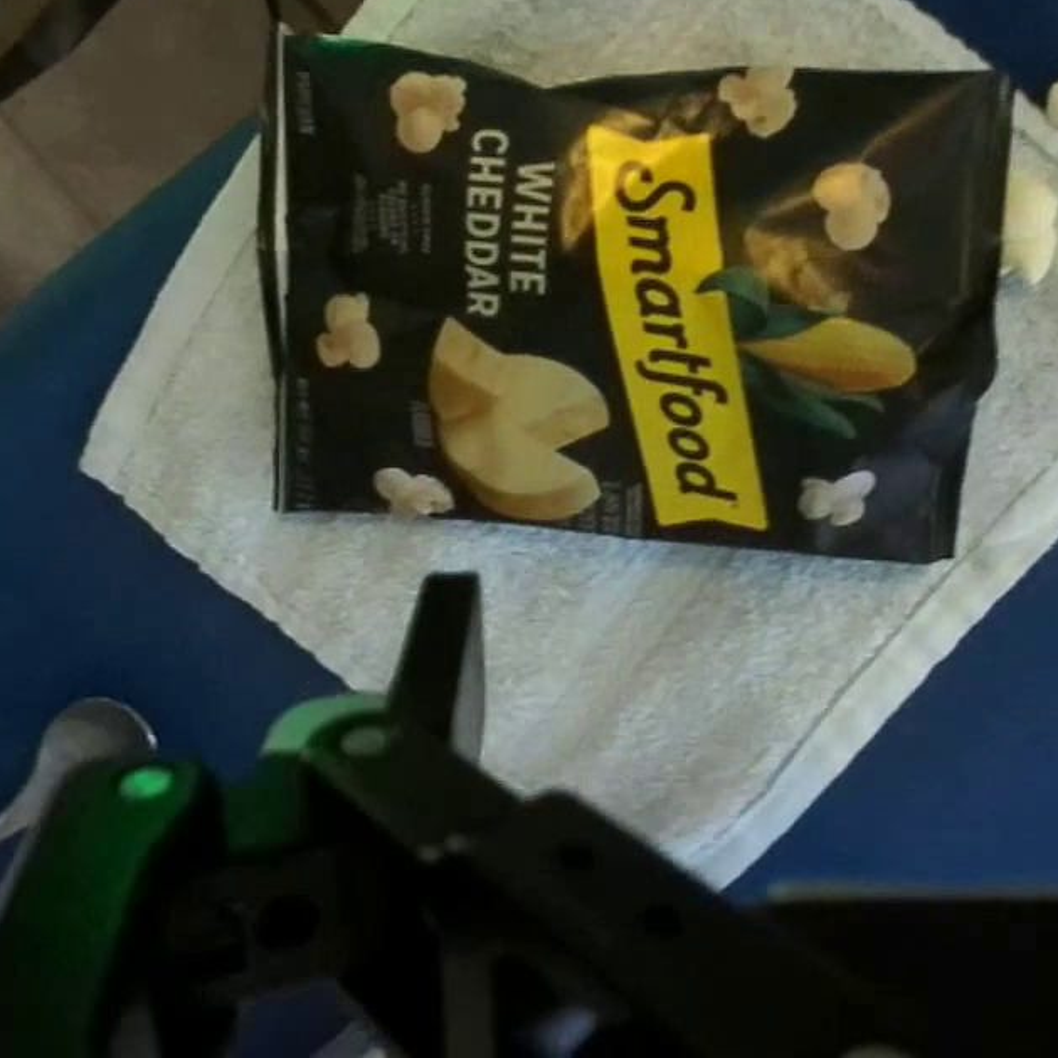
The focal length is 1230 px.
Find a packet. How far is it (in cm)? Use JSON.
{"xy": [545, 291], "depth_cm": 29.2}
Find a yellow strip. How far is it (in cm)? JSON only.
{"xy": [677, 327], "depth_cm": 29.0}
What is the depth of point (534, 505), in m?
0.320
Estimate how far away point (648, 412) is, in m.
0.302
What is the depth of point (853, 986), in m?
0.076
